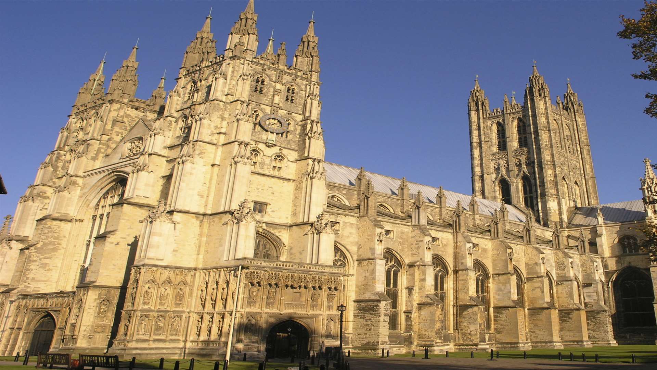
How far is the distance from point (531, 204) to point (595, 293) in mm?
17799

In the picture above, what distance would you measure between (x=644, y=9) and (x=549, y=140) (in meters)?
52.7

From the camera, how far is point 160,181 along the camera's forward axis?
35.0m

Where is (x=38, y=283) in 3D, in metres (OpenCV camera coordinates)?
(-21.61, 7.32, 37.31)

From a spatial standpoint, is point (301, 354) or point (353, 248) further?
point (353, 248)

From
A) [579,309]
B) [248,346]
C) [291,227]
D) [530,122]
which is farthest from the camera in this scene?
[530,122]

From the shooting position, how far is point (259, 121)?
36.5 m

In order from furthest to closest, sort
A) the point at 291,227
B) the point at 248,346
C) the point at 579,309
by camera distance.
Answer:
the point at 579,309, the point at 291,227, the point at 248,346

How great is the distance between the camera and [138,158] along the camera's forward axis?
122 feet

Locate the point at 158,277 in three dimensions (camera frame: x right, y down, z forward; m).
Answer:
(-9.88, 5.37, 29.09)

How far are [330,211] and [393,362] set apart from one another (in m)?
12.6

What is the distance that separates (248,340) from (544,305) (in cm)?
3107

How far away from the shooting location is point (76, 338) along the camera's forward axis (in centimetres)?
2992

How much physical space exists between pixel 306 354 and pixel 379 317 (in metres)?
6.25

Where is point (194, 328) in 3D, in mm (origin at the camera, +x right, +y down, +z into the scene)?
(-7761, 8316, 28969)

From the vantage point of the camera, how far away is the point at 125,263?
32.3 m

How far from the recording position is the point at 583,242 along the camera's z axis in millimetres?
57844

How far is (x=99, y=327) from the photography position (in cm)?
3064

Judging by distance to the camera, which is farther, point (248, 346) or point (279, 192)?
point (279, 192)

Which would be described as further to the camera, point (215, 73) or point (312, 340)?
point (215, 73)

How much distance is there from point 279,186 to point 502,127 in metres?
49.5

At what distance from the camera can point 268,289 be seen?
2852cm

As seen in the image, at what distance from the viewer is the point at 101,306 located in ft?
102
